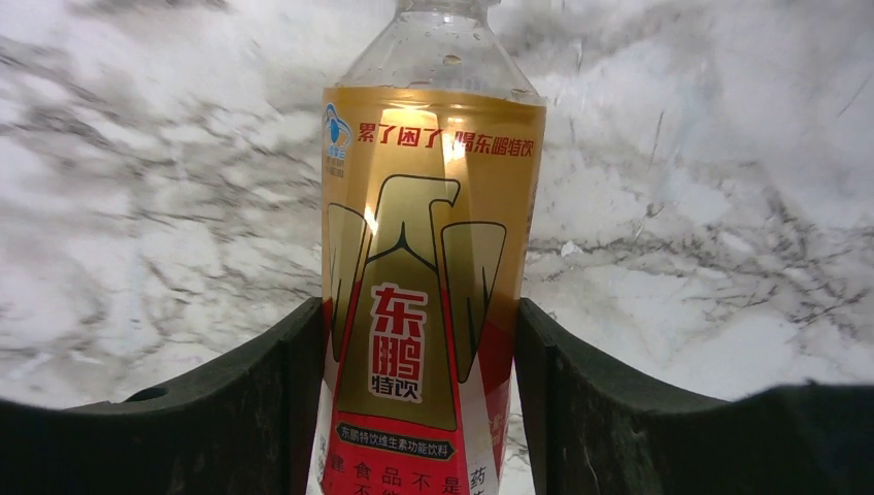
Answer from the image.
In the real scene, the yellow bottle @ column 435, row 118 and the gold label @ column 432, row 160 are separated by 10 mm, point to point.
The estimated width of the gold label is 56 mm.
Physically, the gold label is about 84 mm in length.
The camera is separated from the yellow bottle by 106 mm.
